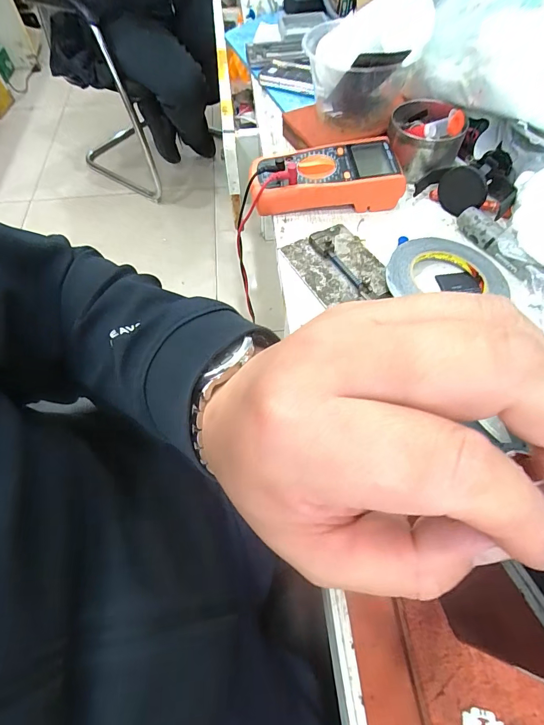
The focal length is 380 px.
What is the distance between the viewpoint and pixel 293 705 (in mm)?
383

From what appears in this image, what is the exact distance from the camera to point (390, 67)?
1.462 feet

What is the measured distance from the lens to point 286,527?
0.389ft

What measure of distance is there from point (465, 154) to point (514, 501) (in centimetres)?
56.0

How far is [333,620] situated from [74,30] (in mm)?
1937

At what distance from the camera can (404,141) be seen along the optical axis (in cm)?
47.4

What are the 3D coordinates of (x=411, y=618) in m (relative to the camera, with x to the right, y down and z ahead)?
(0.086, 0.159, 0.236)

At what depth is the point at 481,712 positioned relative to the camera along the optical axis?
0.699 ft

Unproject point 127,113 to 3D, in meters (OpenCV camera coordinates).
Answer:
(-0.633, -1.090, 1.662)

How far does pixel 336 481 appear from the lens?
0.307 feet

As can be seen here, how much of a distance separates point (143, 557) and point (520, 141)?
583 mm

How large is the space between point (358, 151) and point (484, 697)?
1.718 ft

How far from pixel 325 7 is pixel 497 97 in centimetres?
50.6

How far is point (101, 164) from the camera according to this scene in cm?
196.8

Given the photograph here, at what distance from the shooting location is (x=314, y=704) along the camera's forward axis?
0.406 m

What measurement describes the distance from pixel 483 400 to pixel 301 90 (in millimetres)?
700

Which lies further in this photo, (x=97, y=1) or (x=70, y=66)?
(x=70, y=66)

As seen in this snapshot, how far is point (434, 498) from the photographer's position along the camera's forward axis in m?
0.089

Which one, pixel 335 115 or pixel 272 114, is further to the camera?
pixel 272 114

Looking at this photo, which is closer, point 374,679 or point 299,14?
point 374,679

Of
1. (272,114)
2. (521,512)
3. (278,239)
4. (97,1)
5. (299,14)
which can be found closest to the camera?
(521,512)

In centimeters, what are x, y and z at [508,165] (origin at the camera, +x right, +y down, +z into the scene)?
(28.8, -23.9, 46.1)

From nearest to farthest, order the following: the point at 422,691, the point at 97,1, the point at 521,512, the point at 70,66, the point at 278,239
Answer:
the point at 521,512 → the point at 422,691 → the point at 278,239 → the point at 97,1 → the point at 70,66
